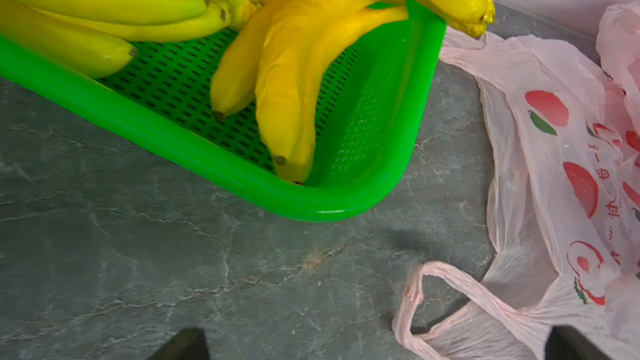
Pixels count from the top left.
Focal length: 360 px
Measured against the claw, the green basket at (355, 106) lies left.
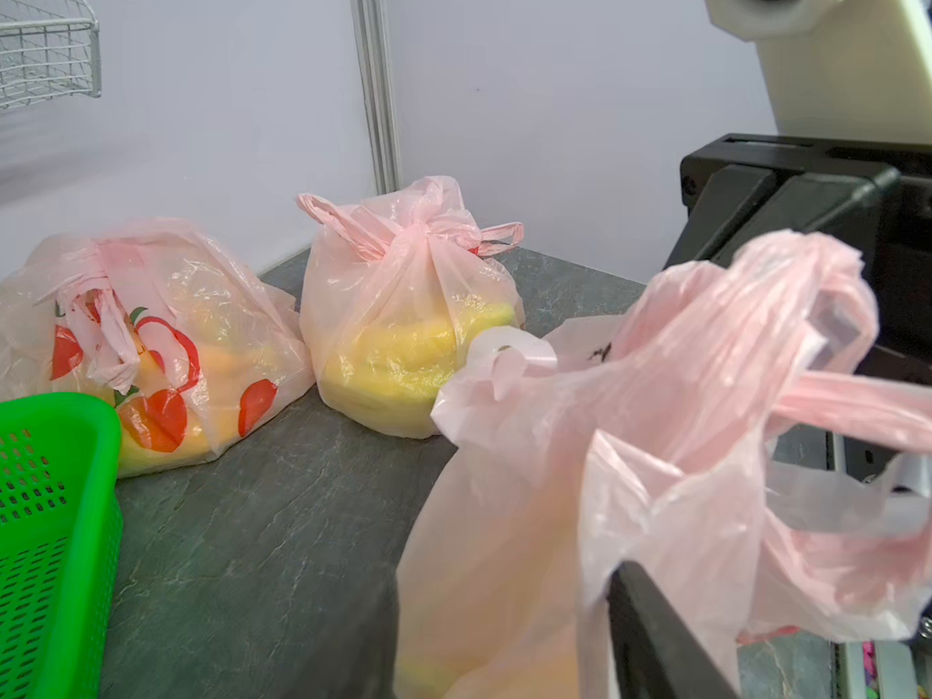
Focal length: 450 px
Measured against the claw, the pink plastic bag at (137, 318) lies left.
